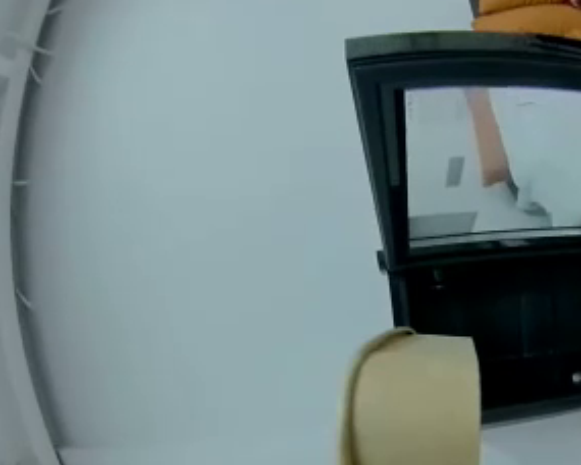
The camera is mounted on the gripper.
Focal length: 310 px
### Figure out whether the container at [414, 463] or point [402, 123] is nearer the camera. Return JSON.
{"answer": "container at [414, 463]"}

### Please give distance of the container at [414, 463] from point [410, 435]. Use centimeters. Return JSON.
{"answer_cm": 1.0}

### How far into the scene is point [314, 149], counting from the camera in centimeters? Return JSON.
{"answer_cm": 102.2}

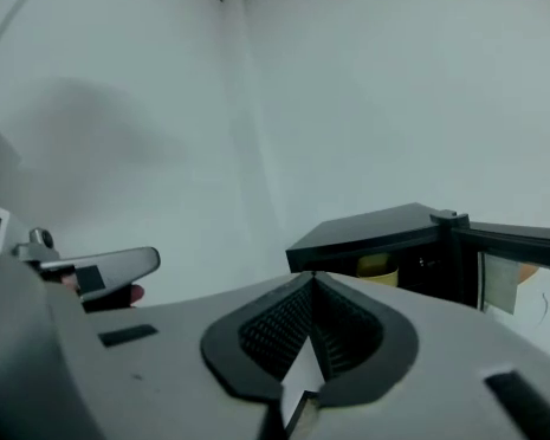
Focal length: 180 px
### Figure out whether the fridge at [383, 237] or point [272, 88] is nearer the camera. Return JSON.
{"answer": "fridge at [383, 237]"}

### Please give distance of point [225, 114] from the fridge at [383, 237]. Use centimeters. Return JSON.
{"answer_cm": 85.0}

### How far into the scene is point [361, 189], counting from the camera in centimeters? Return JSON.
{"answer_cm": 61.3}

